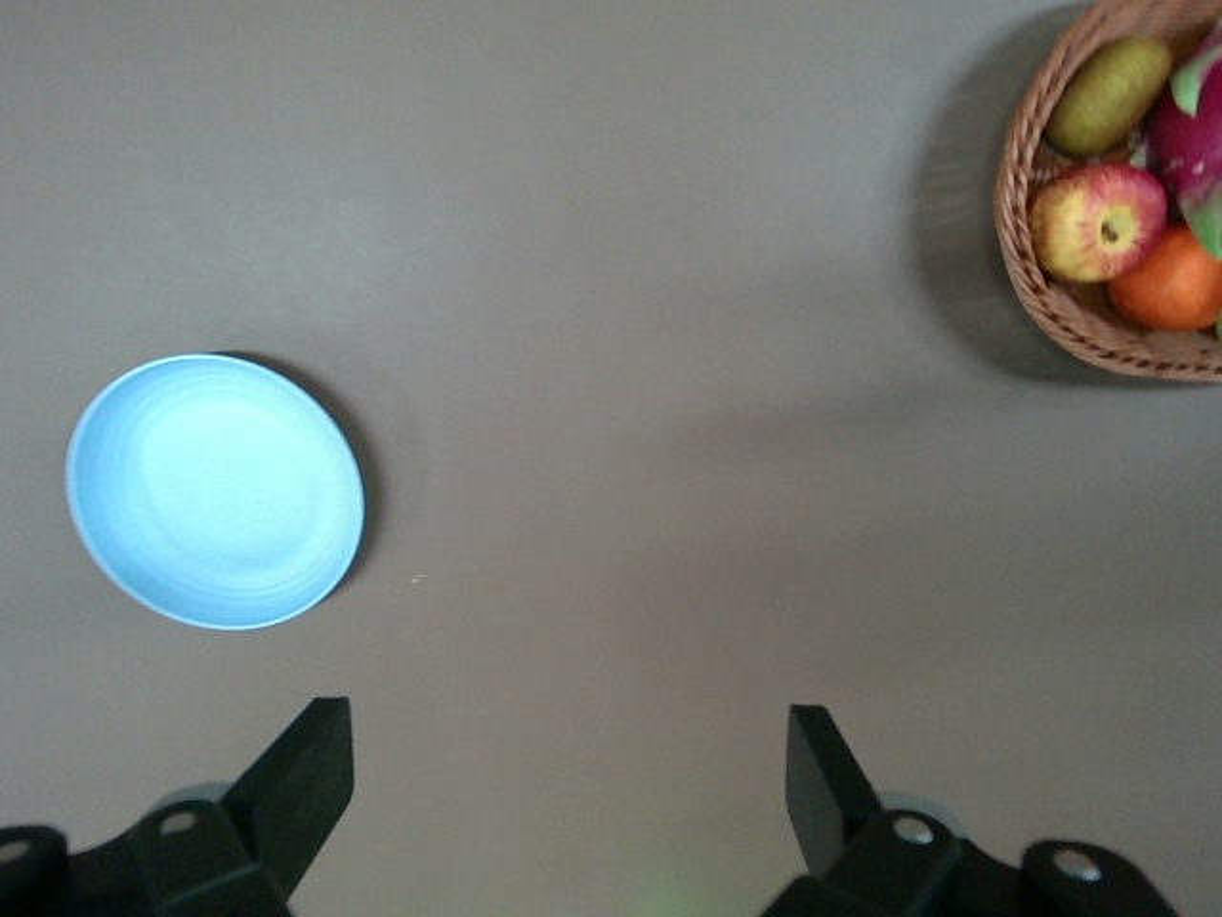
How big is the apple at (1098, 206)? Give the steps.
Actual size ≈ 6.8 cm
Edge pixels: (1098, 165), (1098, 281)
Size in pixels = 281 - 165 = 116 px
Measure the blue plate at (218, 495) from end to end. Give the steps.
Actual size ≈ 19.8 cm
Edge pixels: (67, 491), (361, 491)
Size in pixels = 361 - 67 = 294 px
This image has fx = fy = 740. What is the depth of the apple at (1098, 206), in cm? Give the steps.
Depth = focal length × actual size / size in pixels = 740 × 6.8 / 116 = 43.4 cm
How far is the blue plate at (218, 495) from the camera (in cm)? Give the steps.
Depth = focal length × actual size / size in pixels = 740 × 19.8 / 294 = 49.8 cm
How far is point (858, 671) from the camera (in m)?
0.59
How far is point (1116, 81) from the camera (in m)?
0.43
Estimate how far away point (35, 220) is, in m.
0.48
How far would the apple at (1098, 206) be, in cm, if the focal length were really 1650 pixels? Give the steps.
Depth = focal length × actual size / size in pixels = 1650 × 6.8 / 116 = 96.7 cm
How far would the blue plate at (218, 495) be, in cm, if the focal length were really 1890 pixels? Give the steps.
Depth = focal length × actual size / size in pixels = 1890 × 19.8 / 294 = 127.3 cm
